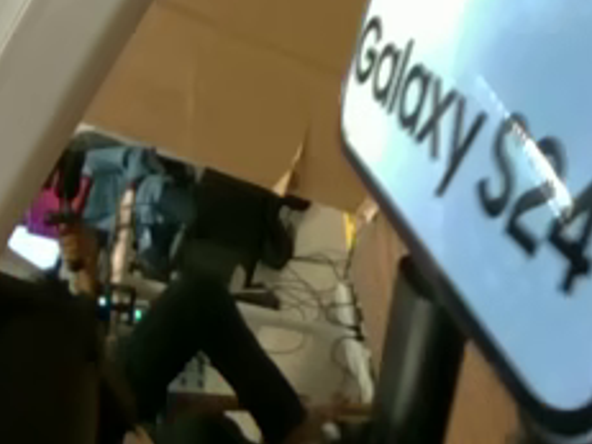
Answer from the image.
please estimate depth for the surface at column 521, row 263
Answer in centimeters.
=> ~6.1 cm
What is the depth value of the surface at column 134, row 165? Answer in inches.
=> ~153.9 in
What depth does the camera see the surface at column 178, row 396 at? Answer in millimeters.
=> ~2166 mm
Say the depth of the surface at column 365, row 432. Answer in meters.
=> ~0.090 m
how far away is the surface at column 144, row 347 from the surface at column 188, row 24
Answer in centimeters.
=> ~149.6 cm
